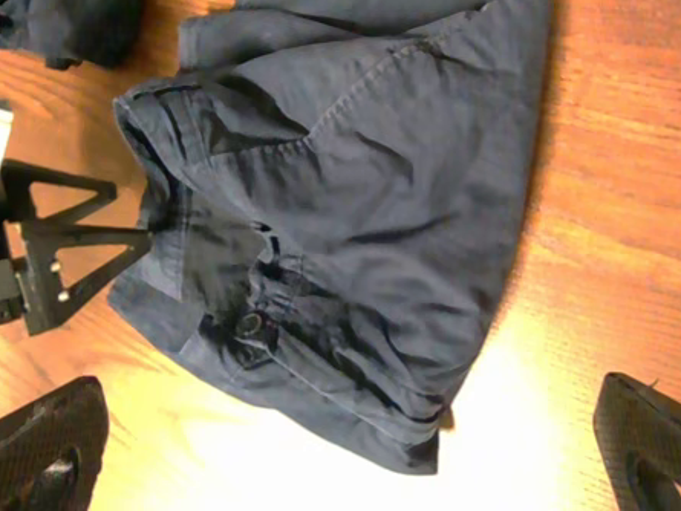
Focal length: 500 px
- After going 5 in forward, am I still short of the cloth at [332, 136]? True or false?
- True.
